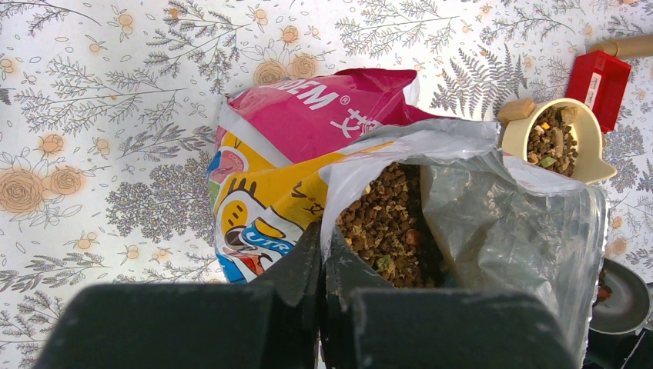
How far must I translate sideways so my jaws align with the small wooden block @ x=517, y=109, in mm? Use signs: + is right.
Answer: +243
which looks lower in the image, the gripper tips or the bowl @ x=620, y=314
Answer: the bowl @ x=620, y=314
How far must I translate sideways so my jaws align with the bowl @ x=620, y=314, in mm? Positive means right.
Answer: +321
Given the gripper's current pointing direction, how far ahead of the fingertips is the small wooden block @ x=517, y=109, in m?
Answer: 0.265
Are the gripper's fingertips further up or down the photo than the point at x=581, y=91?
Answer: down
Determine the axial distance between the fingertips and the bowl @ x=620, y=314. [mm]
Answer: 43
